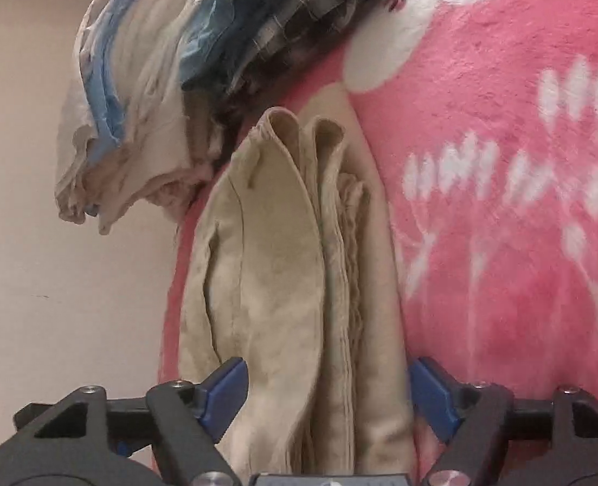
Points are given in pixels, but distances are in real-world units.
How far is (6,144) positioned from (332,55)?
1335 millimetres

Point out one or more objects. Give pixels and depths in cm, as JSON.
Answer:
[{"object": "pink floral blanket", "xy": [579, 60], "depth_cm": 10.9}]

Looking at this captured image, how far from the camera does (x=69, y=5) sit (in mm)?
1334

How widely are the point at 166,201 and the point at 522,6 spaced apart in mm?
510

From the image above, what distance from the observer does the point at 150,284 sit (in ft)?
4.22

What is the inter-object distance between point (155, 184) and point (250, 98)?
0.558ft

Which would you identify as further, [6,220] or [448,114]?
[6,220]

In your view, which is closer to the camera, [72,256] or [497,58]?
[497,58]

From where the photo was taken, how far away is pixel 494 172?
0.14 m

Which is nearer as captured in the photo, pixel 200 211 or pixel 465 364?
pixel 465 364

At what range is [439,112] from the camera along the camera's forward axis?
0.563 ft

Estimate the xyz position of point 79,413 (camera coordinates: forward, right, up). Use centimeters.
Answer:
(7.5, -5.0, -3.7)

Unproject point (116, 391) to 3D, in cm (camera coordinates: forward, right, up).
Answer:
(110.8, -57.8, -45.1)

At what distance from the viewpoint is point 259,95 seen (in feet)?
1.20

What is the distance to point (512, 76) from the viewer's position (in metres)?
0.14

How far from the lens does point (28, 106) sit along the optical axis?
117.2 cm

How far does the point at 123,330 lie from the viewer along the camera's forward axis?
3.885 ft

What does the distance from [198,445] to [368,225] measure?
0.13 meters
